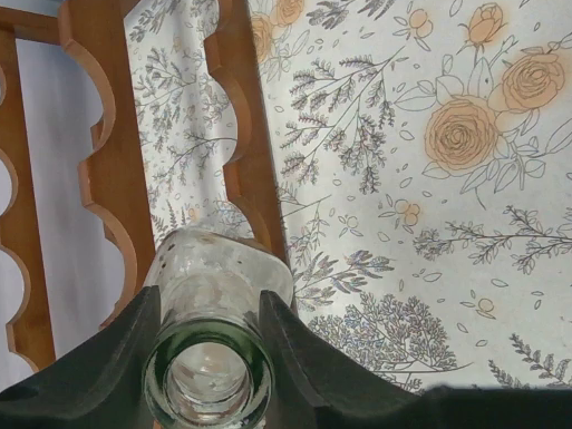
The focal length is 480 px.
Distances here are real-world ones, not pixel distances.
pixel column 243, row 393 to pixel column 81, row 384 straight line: 5 centimetres
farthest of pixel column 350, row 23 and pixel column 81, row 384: pixel column 350, row 23
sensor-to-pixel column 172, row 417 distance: 11 centimetres
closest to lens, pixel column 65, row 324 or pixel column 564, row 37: pixel column 564, row 37
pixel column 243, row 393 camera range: 12 centimetres
